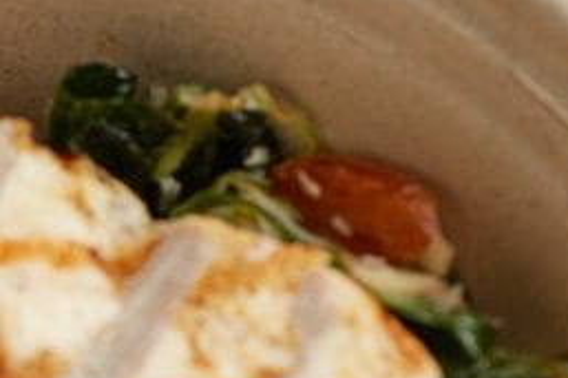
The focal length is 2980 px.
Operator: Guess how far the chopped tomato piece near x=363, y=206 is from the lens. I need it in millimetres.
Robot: 279
